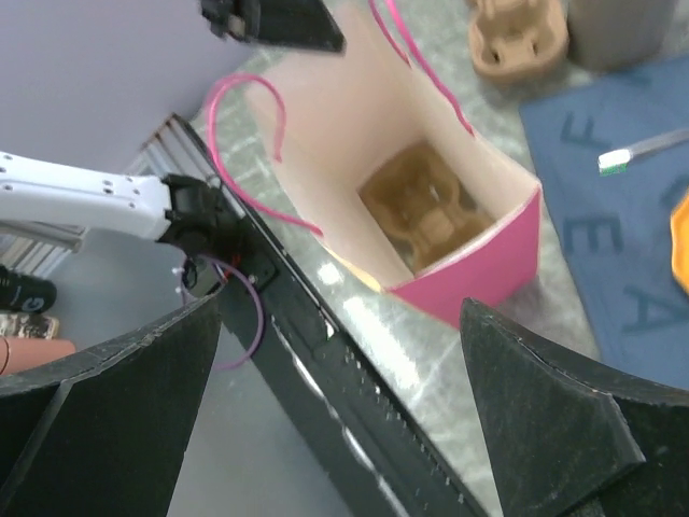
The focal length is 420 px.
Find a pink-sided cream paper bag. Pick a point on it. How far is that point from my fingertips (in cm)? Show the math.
Where the fingertips would meet: at (337, 309), depth ~ 14.9 cm
Pink-sided cream paper bag: at (362, 105), depth ~ 42.9 cm
Forward = object depth - fingertip depth = 42.9 - 14.9 = 28.0 cm
Right of the fingertips ~ 1.5 cm
Down from the fingertips ~ -17.2 cm
Distance = sqrt(forward**2 + right**2 + down**2) = sqrt(28.0**2 + 1.5**2 + (-17.2)**2) = 32.9 cm
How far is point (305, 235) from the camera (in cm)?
60.2
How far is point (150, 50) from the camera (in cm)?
66.4
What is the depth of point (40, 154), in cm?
66.8
